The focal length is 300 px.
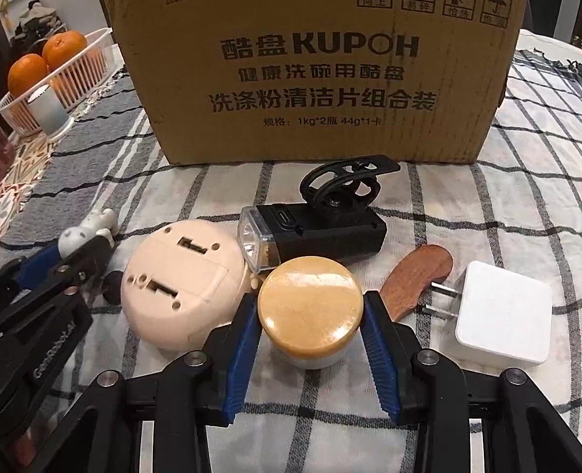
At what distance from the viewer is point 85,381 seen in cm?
13.6

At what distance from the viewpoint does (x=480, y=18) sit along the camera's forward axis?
10.0 cm

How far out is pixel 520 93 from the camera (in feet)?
0.806

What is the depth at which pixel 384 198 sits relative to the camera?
183 millimetres

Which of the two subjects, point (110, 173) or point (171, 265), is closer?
point (171, 265)

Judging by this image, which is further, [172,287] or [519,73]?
[519,73]

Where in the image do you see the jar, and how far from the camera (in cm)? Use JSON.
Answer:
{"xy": [312, 313], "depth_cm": 10.3}

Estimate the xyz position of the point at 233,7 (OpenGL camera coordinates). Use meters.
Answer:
(-0.030, 0.111, -0.116)

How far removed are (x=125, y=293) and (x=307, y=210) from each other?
0.095m

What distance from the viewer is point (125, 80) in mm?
363

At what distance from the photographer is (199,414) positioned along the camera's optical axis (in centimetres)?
6.4

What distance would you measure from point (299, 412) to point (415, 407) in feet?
0.251

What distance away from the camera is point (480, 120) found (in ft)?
0.505

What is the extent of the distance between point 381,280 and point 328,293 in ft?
0.187

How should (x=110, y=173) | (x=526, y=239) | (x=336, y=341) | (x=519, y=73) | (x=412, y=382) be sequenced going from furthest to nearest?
(x=519, y=73) > (x=110, y=173) > (x=526, y=239) > (x=336, y=341) > (x=412, y=382)

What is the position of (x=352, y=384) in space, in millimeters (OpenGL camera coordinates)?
(27, -69, -127)

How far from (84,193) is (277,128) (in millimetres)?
186

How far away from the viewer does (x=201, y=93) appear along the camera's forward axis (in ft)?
0.533
